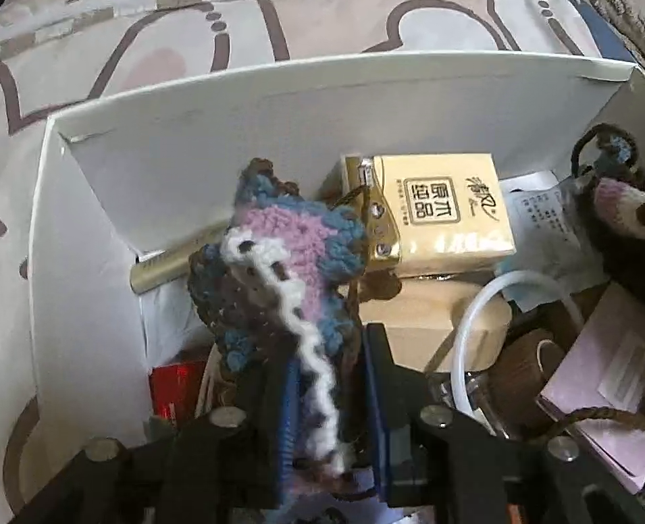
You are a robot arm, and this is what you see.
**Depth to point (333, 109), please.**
About 15.5 cm

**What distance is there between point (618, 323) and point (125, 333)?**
About 22.4 cm

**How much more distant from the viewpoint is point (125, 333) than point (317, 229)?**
About 4.0 cm

